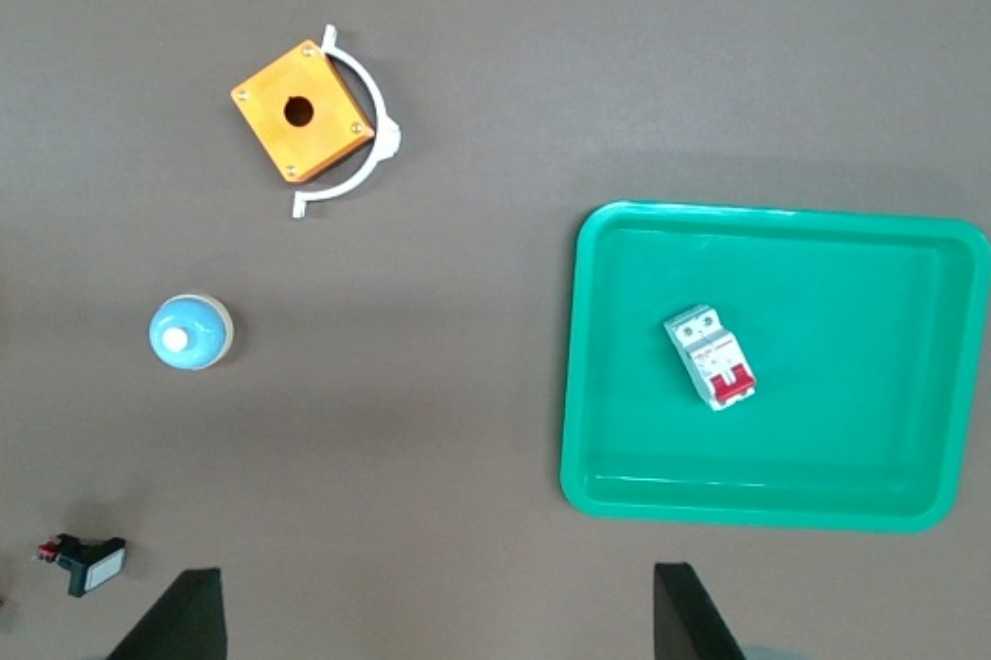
Input: Is the green tray at x=853, y=314 small enough across to fit a 170 millimetres opening?
Output: No.
Input: How far does the camera sit from the green tray at x=853, y=314? Tell me briefly.
Output: The green tray at x=853, y=314 sits about 608 millimetres away.
